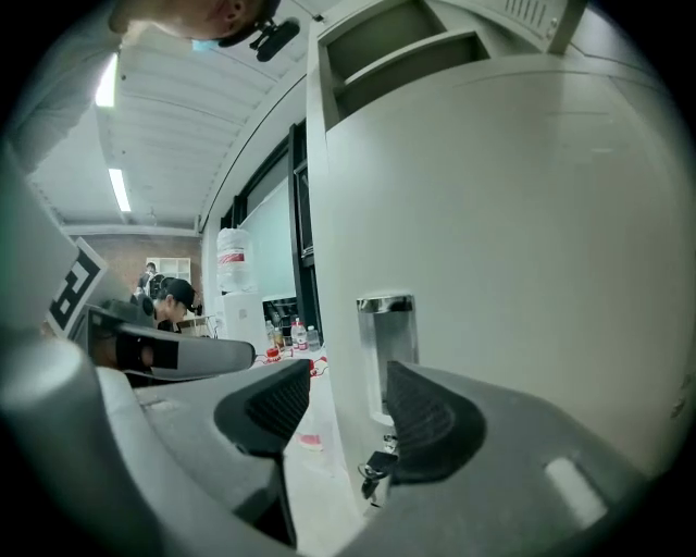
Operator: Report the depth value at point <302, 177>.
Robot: 50.9 in.
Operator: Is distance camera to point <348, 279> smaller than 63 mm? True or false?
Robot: False.
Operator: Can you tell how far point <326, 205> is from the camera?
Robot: 5.8 in.
